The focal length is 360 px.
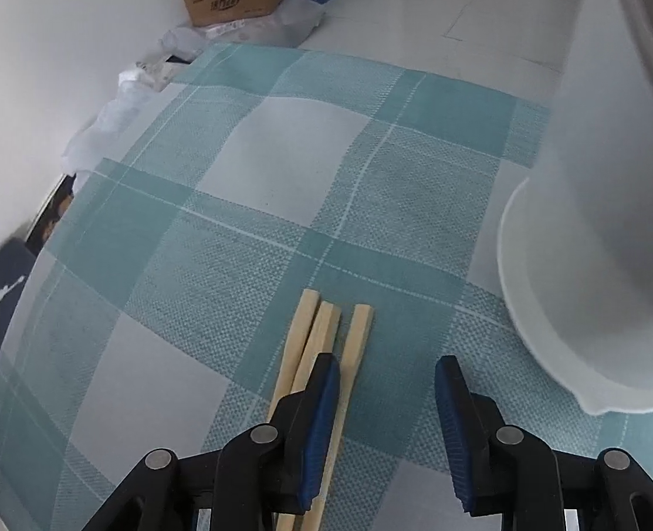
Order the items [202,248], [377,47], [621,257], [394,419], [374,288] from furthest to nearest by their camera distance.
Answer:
[377,47]
[202,248]
[374,288]
[394,419]
[621,257]

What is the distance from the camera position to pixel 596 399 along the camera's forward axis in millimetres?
89

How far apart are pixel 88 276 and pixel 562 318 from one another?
0.22m

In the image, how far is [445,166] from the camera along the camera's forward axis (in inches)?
6.36

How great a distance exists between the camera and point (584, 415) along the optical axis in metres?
0.10

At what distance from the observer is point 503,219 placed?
0.416ft

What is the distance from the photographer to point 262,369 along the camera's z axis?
0.445 ft

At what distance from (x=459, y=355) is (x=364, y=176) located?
3.60 inches

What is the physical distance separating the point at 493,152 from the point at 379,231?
7.4cm

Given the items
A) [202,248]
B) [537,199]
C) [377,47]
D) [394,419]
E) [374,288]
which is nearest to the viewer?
[537,199]

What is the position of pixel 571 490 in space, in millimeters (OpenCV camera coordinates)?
(52, 50, 55)

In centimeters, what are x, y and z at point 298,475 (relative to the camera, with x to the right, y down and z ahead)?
(-0.7, 4.4, 6.8)

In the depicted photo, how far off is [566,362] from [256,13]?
3.569 feet

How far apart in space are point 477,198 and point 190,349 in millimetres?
142

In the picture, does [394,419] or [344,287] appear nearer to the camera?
[394,419]

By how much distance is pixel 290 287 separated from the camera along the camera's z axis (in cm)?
14.8

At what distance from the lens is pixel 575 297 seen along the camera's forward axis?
80mm

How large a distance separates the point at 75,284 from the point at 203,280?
0.292ft

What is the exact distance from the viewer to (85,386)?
0.473 ft

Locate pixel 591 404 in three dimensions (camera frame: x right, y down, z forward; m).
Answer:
(0.086, 0.047, 0.090)

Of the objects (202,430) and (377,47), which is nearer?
(202,430)

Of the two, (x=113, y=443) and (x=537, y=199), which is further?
(x=113, y=443)

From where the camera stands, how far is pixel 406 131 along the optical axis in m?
0.17
